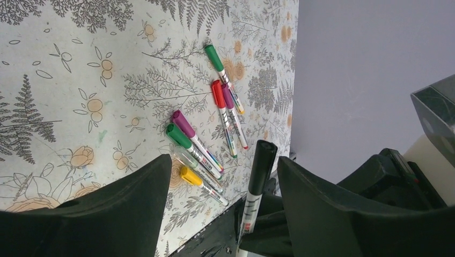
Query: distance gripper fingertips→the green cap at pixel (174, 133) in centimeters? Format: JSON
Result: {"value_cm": 13.1}
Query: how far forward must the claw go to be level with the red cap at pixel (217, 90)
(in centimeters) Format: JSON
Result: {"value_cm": 17.6}
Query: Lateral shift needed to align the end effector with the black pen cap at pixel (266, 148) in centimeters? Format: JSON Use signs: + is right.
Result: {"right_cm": 2.4}
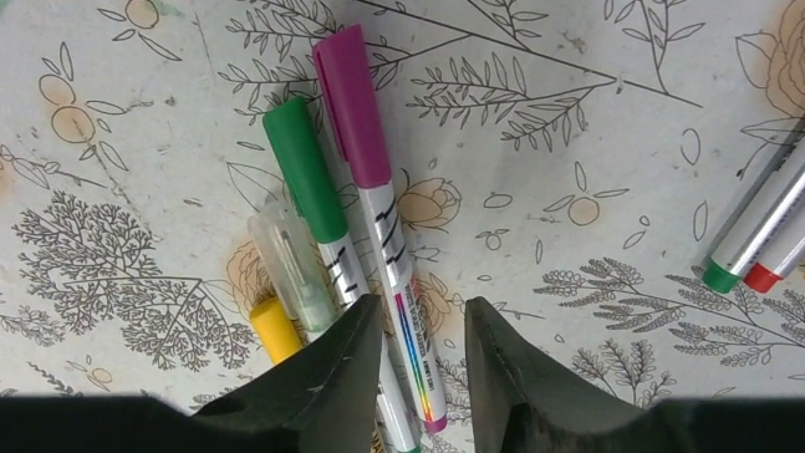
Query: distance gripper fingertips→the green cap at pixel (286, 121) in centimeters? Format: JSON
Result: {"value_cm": 6.1}
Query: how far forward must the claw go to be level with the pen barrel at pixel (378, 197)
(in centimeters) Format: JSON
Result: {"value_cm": 2.5}
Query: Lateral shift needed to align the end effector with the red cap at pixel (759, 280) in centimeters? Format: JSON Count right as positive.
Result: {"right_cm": 9.9}
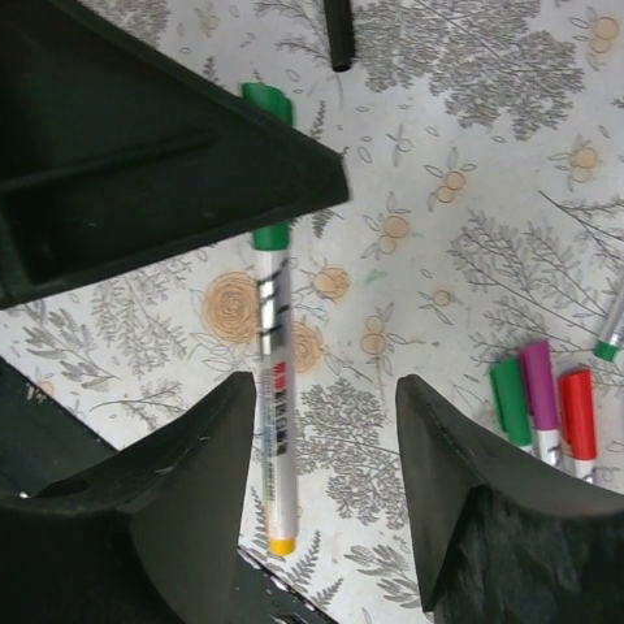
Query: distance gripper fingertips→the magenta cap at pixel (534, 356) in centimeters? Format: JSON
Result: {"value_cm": 14.9}
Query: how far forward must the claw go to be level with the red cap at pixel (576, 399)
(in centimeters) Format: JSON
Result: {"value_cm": 5.5}
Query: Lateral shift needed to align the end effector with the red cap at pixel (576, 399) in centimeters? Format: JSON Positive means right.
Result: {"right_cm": 11.5}
